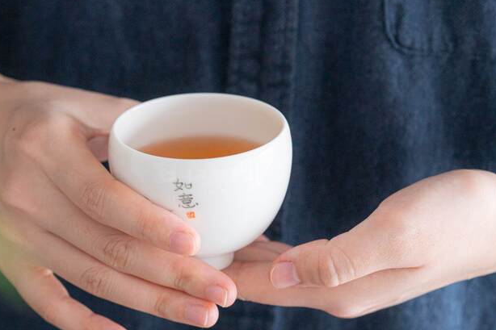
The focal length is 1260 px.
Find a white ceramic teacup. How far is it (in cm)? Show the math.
Pixel: (207, 180)
Edge pixels: (118, 117), (279, 206)
Apparent span = √((279 − 118)² + (206 − 117)²) = 184 px
Actual span ≈ 7.4 cm
Depth = focal length × actual span ÷ apparent span = 1260 × 7.4 ÷ 184 = 50.7 cm
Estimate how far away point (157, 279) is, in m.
0.511
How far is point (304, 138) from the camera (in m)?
0.622
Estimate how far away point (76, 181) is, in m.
0.511
